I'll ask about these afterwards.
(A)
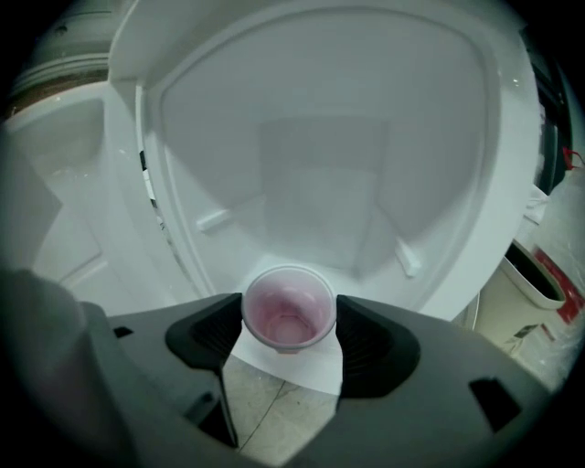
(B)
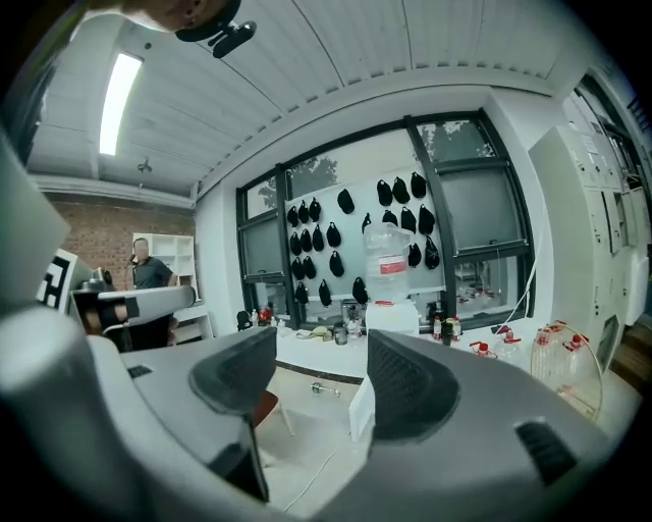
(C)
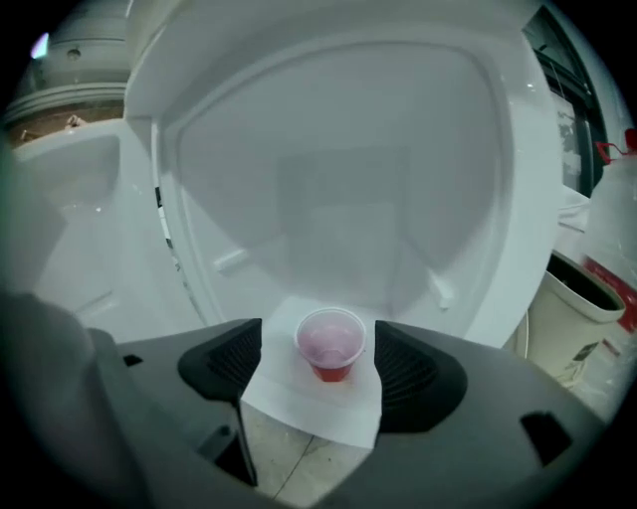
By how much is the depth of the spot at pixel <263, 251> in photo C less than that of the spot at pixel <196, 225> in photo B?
2.300 m
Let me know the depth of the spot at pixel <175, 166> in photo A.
Around 0.113 m
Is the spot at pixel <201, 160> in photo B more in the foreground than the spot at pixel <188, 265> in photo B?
Yes
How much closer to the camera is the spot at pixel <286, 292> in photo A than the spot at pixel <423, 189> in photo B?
1.122 m
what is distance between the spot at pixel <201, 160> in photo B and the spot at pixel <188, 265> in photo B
Around 1.732 m
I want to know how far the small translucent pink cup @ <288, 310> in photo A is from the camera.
Around 0.099 m
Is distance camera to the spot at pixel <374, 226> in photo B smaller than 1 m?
Yes
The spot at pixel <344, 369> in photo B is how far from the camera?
Around 1.246 m
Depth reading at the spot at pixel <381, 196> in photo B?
Around 1.394 m
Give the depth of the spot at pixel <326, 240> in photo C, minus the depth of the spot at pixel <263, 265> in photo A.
-0.044 m
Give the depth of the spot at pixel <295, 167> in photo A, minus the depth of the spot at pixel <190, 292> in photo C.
0.055 m
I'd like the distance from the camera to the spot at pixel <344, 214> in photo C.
Around 0.204 m
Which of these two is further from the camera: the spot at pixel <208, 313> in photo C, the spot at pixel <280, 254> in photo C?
The spot at pixel <280, 254> in photo C
